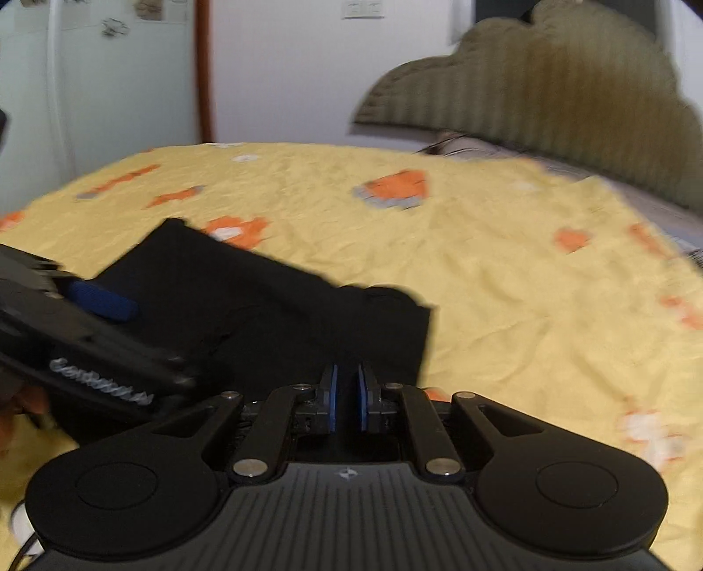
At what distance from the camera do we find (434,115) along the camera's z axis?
1.142 meters

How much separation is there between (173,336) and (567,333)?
0.927 feet

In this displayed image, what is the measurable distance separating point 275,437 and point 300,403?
0.093 feet

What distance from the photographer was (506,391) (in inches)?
7.03

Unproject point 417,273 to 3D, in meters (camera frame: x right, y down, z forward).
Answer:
(0.058, -0.019, 0.280)

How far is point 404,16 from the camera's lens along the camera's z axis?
0.948 meters

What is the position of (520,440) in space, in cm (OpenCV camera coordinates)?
(3.8, 3.3, 6.2)

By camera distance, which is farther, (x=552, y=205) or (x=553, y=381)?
(x=552, y=205)

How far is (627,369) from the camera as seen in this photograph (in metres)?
0.180

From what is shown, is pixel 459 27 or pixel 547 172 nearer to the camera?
pixel 547 172

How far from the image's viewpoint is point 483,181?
21.06 inches

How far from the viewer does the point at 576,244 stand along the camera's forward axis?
0.348 meters

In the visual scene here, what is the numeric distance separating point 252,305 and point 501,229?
307 mm

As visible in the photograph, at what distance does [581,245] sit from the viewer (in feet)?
1.141

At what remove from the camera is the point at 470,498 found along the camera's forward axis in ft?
0.158

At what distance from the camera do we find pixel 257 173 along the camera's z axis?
1.723ft

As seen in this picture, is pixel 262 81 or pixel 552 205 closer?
pixel 552 205

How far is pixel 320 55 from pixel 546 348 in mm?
1416

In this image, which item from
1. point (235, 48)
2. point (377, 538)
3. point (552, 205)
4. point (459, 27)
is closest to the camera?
point (377, 538)

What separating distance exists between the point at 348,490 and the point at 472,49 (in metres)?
1.404

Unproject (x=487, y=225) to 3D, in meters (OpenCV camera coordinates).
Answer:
(0.167, -0.085, 0.371)

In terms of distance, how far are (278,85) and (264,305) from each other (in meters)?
1.417

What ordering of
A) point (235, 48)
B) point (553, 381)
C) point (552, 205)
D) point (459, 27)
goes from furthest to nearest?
point (235, 48), point (459, 27), point (552, 205), point (553, 381)
